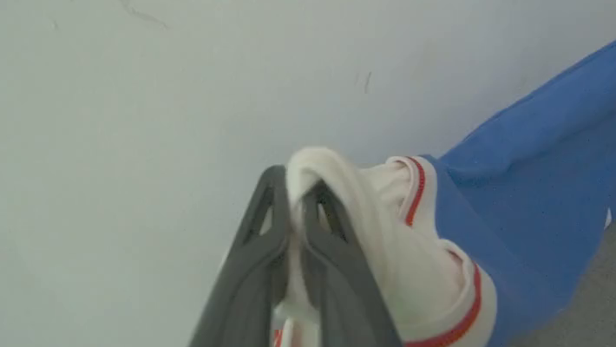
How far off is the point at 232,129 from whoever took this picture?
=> around 0.31 meters
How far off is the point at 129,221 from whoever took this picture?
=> around 0.31 meters
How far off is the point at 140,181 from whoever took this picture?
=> around 0.30 meters
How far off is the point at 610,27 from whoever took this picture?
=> around 0.45 meters
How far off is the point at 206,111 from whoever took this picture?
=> around 0.30 meters
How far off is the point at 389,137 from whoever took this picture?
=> around 0.38 meters
